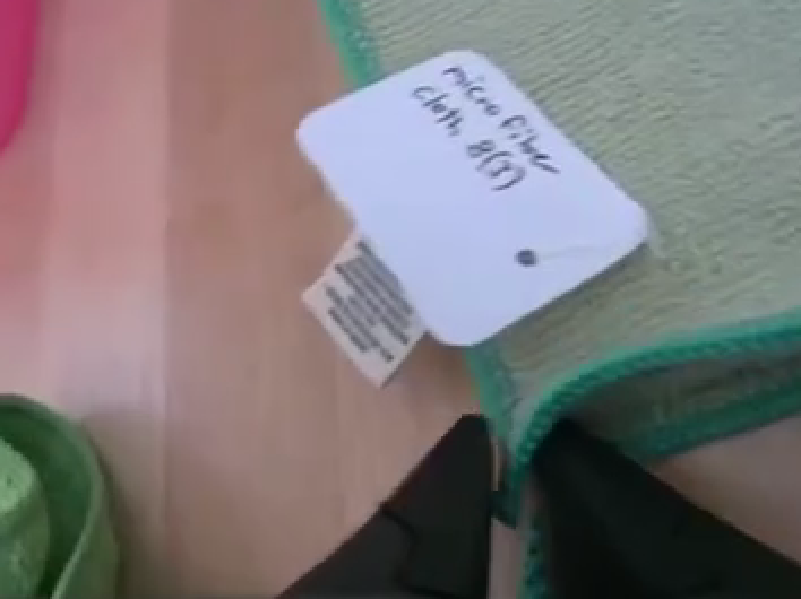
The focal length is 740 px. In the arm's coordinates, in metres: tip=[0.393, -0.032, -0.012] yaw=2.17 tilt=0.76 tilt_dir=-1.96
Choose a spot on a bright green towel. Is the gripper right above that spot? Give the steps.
Bright green towel: at (14, 541)
Where the gripper would land: (516, 452)
Gap right in the picture ~ -0.094 m
Gap up in the picture ~ -0.015 m
Picture right, in the arm's axes = (cos(yaw), sin(yaw)) = (cos(2.17), sin(2.17)) = (-0.564, 0.826)
Picture up, in the arm's axes = (-sin(yaw), cos(yaw)) = (-0.826, -0.564)
Move = gap right * picture right + gap up * picture up = -0.094 * (-0.564, 0.826) + (-0.015) * (-0.826, -0.564) = (0.065, -0.069) m
New position = tip + move = (0.393, -0.032) + (0.065, -0.069) = (0.458, -0.101) m
Length of the move = sqrt(0.065**2 + (-0.069)**2) = 0.095 m
Lined up (within 0.02 m)? 0.095 >= 0.02, so no
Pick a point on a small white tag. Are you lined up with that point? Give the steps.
Small white tag: at (492, 213)
Where the gripper would land: (516, 452)
Gap right in the picture ~ 0.003 m
Gap up in the picture ~ 0.032 m
Picture right, in the arm's axes = (cos(yaw), sin(yaw)) = (cos(2.17), sin(2.17)) = (-0.564, 0.826)
Picture up, in the arm's axes = (-sin(yaw), cos(yaw)) = (-0.826, -0.564)
Move = gap right * picture right + gap up * picture up = 0.003 * (-0.564, 0.826) + 0.032 * (-0.826, -0.564) = (-0.028, -0.016) m
New position = tip + move = (0.393, -0.032) + (-0.028, -0.016) = (0.365, -0.048) m
Length of the move = sqrt((-0.028)**2 + (-0.016)**2) = 0.032 m
Lined up (within 0.02 m)? 0.032 >= 0.02, so no
